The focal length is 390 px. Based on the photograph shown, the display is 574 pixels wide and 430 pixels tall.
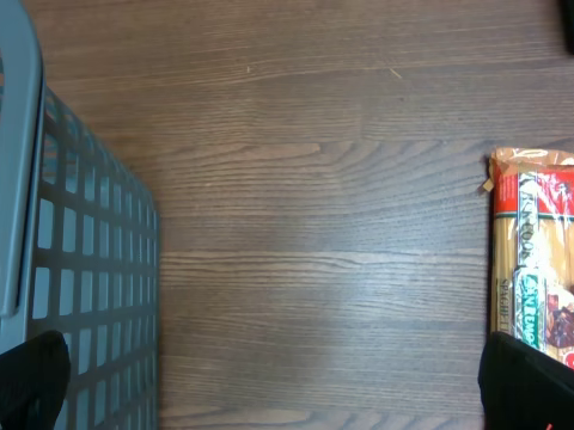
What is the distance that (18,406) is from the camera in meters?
0.07

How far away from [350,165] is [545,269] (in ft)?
0.70

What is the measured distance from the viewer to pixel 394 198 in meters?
0.43

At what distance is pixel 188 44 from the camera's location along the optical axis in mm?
483

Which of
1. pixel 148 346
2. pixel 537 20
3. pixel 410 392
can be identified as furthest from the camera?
pixel 537 20

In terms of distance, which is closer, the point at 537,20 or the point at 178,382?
the point at 178,382

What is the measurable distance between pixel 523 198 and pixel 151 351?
0.40 m

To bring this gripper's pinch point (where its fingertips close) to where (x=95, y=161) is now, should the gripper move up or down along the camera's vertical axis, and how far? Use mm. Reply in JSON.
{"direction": "up", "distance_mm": 71}

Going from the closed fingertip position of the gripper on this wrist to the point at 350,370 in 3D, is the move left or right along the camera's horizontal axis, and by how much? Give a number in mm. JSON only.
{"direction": "right", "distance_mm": 71}

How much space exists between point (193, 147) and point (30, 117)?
300 millimetres

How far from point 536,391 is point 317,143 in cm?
38.9

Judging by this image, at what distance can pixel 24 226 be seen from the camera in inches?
6.21

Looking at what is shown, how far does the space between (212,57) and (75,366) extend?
452mm

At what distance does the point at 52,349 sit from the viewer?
8.3 centimetres

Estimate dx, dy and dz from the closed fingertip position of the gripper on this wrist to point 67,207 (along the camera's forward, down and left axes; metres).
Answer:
(0.126, -0.039, 0.123)

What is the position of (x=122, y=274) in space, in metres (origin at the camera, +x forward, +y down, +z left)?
(0.308, 0.048, 0.133)

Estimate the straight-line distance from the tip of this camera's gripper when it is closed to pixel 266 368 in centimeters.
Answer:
33.8

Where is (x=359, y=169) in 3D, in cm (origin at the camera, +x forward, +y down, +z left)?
(43.8, -5.1, -8.0)

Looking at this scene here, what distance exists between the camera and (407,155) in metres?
0.44

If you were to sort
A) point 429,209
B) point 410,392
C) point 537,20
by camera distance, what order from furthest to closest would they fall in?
point 537,20 > point 429,209 > point 410,392

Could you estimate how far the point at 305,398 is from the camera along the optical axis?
1.309ft

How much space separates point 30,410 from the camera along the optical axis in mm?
79

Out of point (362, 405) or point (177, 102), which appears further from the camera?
point (177, 102)

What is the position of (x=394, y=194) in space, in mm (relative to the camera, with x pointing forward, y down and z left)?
(429, -23, -116)

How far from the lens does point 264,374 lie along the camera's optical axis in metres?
0.41

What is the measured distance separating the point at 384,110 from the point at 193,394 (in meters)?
0.38

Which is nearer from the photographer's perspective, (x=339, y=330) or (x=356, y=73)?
(x=339, y=330)
